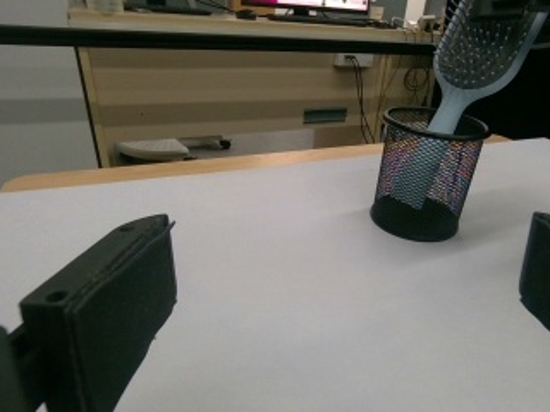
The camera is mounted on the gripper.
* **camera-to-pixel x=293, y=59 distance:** 1445 millimetres.
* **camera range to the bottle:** No bottle in this image.
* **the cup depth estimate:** 291 millimetres.
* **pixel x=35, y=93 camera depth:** 1201 millimetres.
